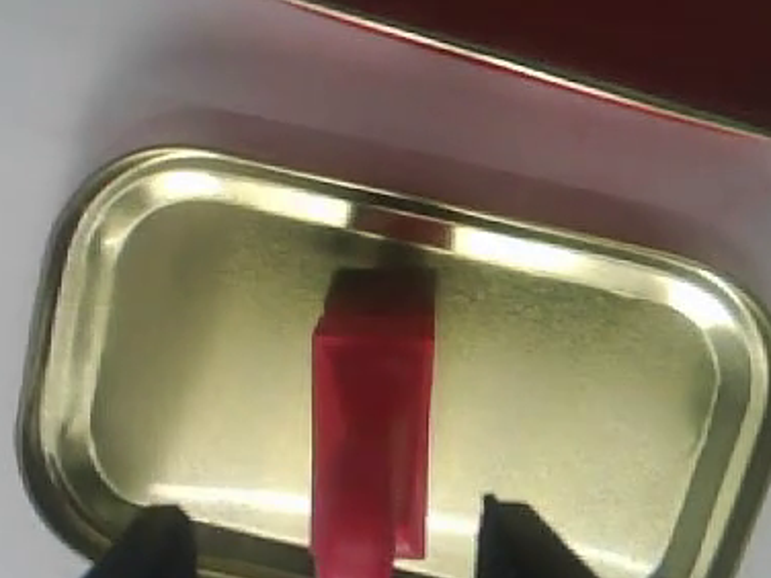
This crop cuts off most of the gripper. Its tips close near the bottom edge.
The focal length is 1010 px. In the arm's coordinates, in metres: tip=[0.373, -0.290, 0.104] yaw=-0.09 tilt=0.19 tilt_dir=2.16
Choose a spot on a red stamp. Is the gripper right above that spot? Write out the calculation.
Red stamp: at (376, 402)
Spot straight below the gripper: (363, 446)
Error right in the image: about 0.001 m
Error up in the image: about 0.006 m
Image right, in the arm's axes = (cos(yaw), sin(yaw)) = (cos(-0.09), sin(-0.09)) = (0.996, -0.090)
Image up, in the arm's axes = (-sin(yaw), cos(yaw)) = (0.090, 0.996)
Move = error right * image right + error up * image up = 0.001 * (0.996, -0.090) + 0.006 * (0.090, 0.996) = (0.002, 0.006) m
Target = tip + move = (0.373, -0.290) + (0.002, 0.006) = (0.375, -0.284) m
Length of the move = sqrt(0.002^2 + 0.006^2) = 0.006 m
Lined up (within 0.02 m)? 0.006 < 0.02, so yes
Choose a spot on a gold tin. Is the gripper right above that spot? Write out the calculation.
Gold tin: at (54, 380)
Spot straight below the gripper: (363, 446)
Error right in the image: about -0.061 m
Error up in the image: about 0.001 m
Image right, in the arm's axes = (cos(yaw), sin(yaw)) = (cos(-0.09), sin(-0.09)) = (0.996, -0.090)
Image up, in the arm's axes = (-sin(yaw), cos(yaw)) = (0.090, 0.996)
Move = error right * image right + error up * image up = -0.061 * (0.996, -0.090) + 0.001 * (0.090, 0.996) = (-0.061, 0.006) m
Target = tip + move = (0.373, -0.290) + (-0.061, 0.006) = (0.312, -0.284) m
Length of the move = sqrt((-0.061)^2 + 0.006^2) = 0.061 m
Lined up (within 0.02 m)? 0.061 >= 0.02, so no
